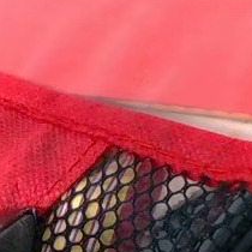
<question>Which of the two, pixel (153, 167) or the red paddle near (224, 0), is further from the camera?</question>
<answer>red paddle near (224, 0)</answer>
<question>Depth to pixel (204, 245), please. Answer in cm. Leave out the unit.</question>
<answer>8.1</answer>
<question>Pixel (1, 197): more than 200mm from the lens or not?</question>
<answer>nope</answer>
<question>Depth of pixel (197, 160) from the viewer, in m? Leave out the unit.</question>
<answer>0.094</answer>
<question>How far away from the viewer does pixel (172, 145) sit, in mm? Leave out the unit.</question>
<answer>99</answer>
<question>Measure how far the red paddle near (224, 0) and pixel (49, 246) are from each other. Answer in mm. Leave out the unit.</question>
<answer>75</answer>
